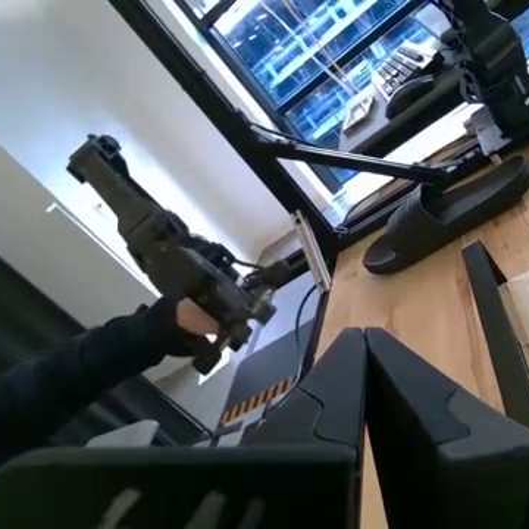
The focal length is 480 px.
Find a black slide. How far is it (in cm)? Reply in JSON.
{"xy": [435, 215], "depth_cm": 66.0}
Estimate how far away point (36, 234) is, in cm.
269.3
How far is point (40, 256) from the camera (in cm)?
273.9
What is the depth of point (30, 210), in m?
2.65
